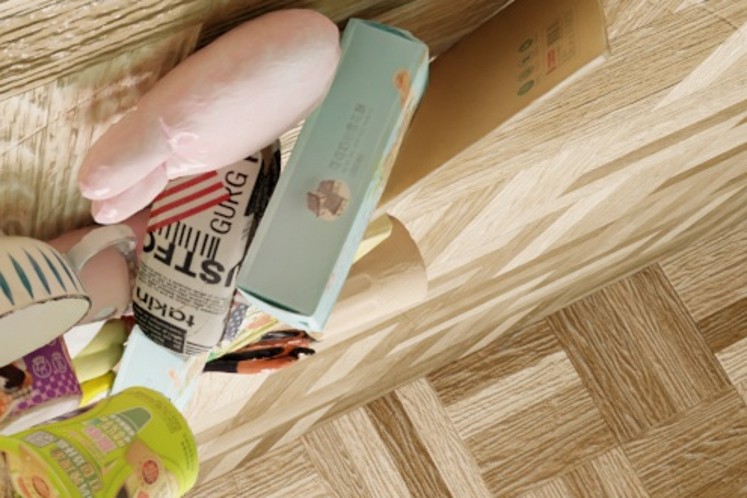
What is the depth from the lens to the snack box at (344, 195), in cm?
80.7
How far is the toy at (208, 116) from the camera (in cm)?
73.2
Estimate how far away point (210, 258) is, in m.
0.82
